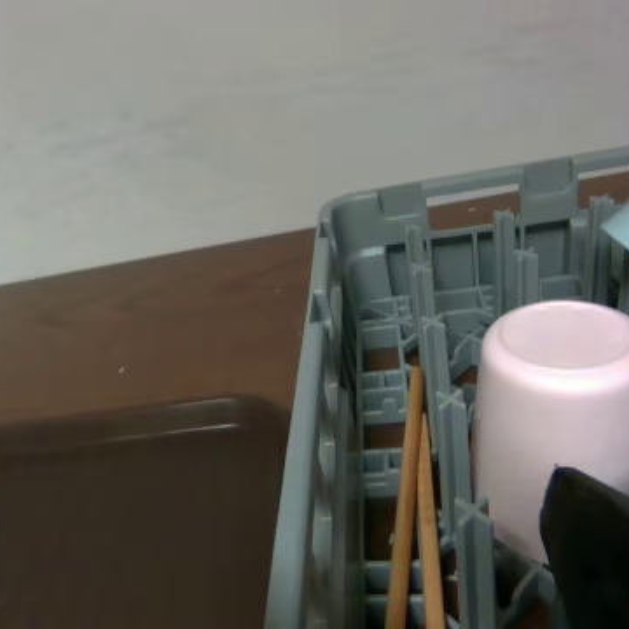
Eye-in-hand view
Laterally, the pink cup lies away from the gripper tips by 4 inches to the right.
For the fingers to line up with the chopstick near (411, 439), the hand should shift 3 inches to the right.
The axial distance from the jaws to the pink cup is 4 inches.
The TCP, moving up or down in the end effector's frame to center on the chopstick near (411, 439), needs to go 4 inches down.
